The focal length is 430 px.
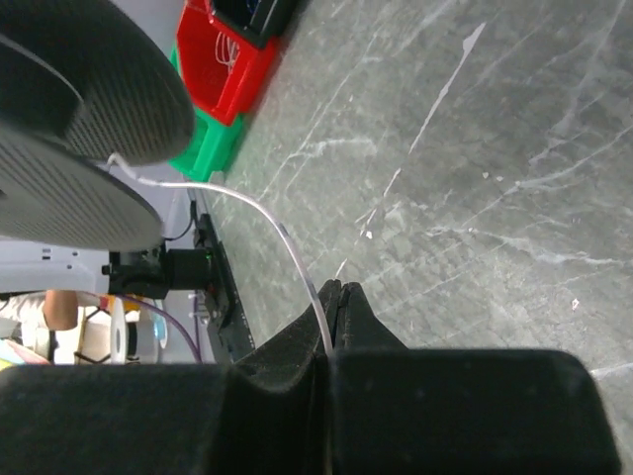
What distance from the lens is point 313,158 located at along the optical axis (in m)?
0.447

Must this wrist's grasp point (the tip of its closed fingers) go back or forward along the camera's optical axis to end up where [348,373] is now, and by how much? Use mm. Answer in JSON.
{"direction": "back", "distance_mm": 116}

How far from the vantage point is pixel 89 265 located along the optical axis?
56.7 cm

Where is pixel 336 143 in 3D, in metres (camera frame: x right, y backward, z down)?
(0.020, -0.408, -0.089)

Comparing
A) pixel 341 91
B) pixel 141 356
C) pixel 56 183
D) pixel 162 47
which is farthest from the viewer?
pixel 141 356

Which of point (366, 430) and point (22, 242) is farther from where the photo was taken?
point (22, 242)

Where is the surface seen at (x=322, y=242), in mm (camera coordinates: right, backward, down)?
(7, -421, 5)

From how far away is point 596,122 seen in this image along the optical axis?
0.201 meters

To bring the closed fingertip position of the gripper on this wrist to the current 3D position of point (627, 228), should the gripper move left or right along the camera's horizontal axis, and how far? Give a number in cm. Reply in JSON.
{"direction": "right", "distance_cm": 13.7}

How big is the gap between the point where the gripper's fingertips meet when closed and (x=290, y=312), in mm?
331

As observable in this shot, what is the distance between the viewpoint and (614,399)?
0.189 m

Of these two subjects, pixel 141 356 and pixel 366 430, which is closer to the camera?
pixel 366 430

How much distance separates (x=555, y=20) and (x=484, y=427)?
264 millimetres

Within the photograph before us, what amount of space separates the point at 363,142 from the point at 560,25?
180 millimetres

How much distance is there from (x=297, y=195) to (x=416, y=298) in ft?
0.688

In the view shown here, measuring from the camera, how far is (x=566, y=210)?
0.214 meters

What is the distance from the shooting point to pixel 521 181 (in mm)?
237

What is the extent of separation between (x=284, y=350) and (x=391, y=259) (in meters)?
0.257

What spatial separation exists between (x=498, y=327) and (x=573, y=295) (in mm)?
50

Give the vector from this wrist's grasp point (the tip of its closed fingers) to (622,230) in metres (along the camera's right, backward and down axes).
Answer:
(0.136, -0.040, -0.021)

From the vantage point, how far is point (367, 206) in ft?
1.188

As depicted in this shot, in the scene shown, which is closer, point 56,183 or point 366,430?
point 366,430

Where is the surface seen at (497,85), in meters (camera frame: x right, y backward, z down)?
(0.112, -0.255, -0.094)

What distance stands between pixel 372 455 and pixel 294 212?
0.450 metres

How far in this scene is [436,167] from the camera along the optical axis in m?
0.295

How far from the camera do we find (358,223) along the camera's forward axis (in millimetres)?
372

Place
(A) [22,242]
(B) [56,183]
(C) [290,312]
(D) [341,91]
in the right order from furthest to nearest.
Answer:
(A) [22,242]
(C) [290,312]
(D) [341,91]
(B) [56,183]
